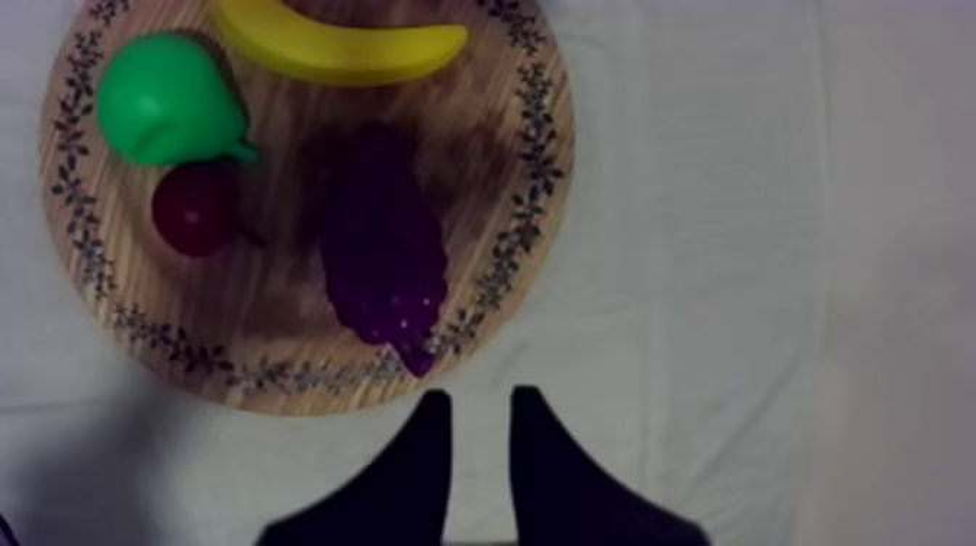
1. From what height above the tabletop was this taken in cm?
30.5 cm
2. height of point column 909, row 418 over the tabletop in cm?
9.0 cm
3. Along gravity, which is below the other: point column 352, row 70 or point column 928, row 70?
point column 352, row 70
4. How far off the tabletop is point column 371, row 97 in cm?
0.0 cm
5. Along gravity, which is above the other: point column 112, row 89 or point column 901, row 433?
point column 901, row 433
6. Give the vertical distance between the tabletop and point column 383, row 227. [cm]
4.4 cm
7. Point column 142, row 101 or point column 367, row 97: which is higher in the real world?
point column 142, row 101
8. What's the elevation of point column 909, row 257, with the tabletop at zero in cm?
6.5 cm
